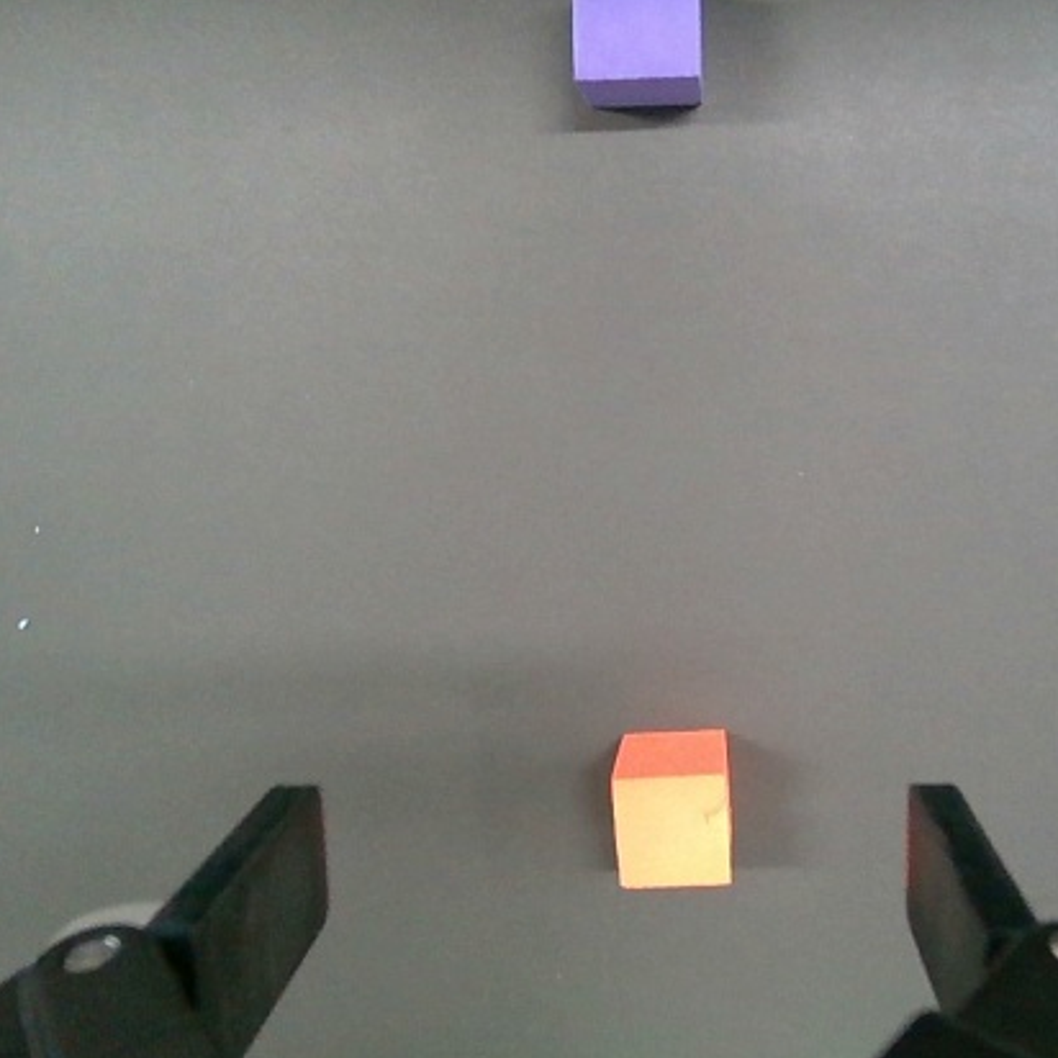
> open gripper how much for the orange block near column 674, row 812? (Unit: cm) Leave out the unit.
6.5
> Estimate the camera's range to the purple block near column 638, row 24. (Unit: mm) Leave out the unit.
481
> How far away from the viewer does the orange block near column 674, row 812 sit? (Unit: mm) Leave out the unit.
535
